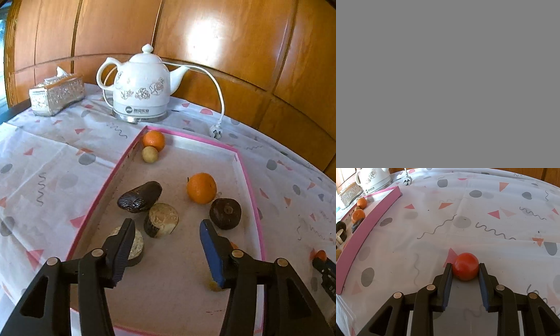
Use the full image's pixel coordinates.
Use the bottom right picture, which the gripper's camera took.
Prompt: Grasp planning: width of the red tomato at (x=466, y=268)? Answer in centimetres.
Response: 2.6

Prompt: Between the red tomato at (x=466, y=268) and the patterned tablecloth at (x=503, y=219), how far is it? Answer in centimetres.
Response: 12.6

Prompt: What's the z-distance of the patterned tablecloth at (x=503, y=219) from the camera? Answer in centimetres.
Response: 19.0

